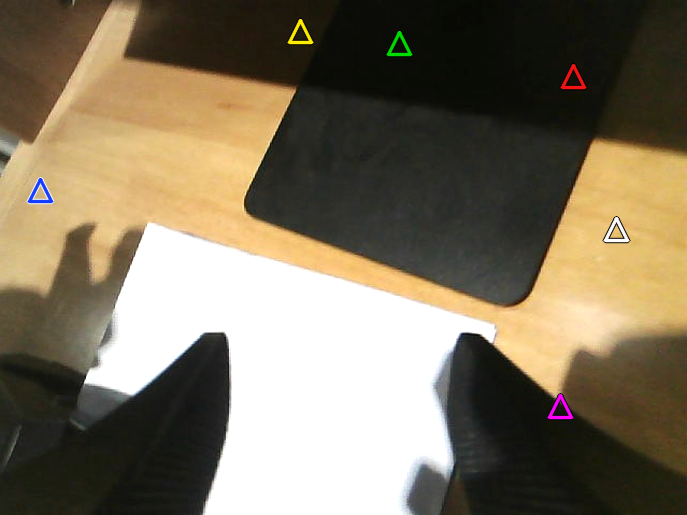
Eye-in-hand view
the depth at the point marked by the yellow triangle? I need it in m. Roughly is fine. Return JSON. {"estimate_m": 0.36}
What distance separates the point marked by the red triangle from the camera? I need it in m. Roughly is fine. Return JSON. {"estimate_m": 0.26}
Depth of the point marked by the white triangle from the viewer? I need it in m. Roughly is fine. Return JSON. {"estimate_m": 0.24}
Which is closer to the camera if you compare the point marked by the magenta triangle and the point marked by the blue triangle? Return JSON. {"estimate": "point marked by the magenta triangle"}
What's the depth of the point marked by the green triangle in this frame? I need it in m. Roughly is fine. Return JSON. {"estimate_m": 0.31}
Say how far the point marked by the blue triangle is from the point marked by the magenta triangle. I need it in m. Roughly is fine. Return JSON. {"estimate_m": 0.44}
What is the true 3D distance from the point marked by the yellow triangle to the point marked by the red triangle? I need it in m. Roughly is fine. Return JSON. {"estimate_m": 0.18}
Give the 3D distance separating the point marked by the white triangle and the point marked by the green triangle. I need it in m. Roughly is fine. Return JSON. {"estimate_m": 0.16}
